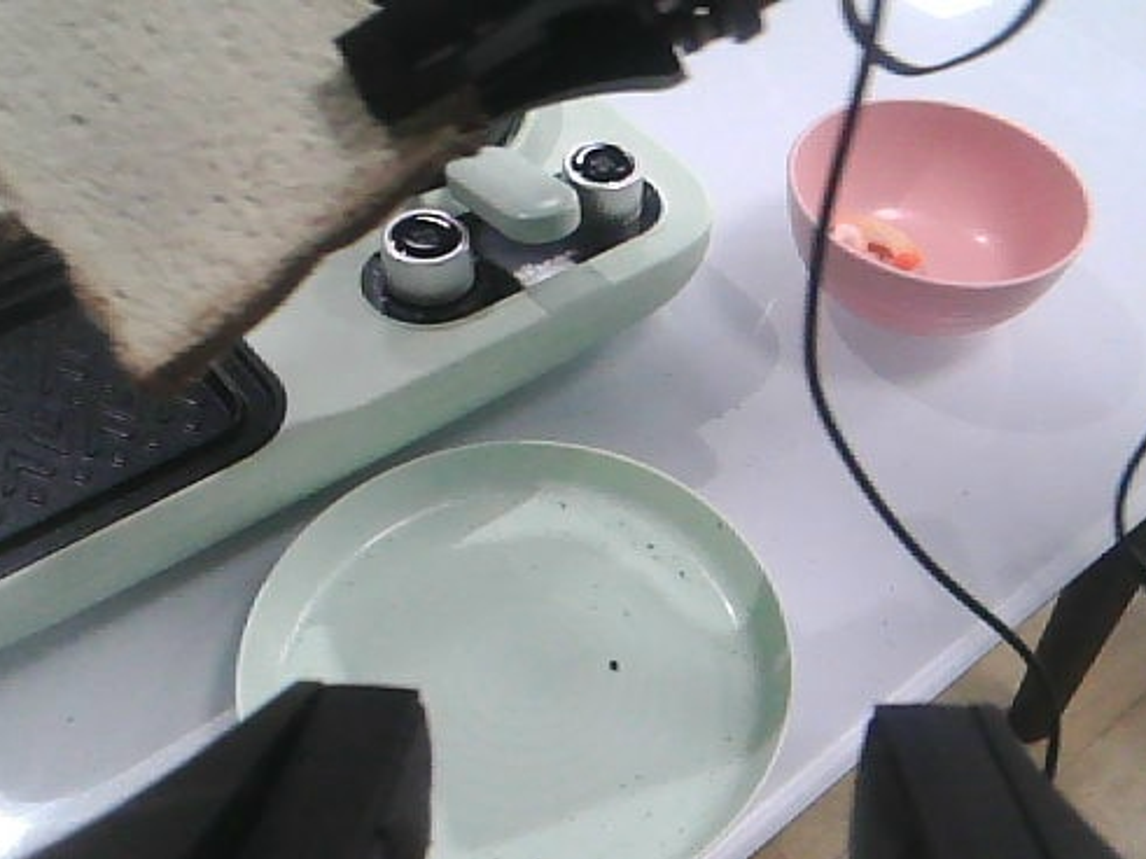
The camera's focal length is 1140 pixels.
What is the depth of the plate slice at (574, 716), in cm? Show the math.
True size ≈ 17.9 cm
Edges: (363, 486), (698, 852)
Size in the image = √((698 - 363)² + (852 - 486)²) = 496 px
Distance from the camera = focal length × true size / size in the image = 1140 × 17.9 / 496 = 41.1 cm
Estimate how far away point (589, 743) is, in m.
0.386
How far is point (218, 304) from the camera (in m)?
0.269
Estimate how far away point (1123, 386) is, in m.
0.520
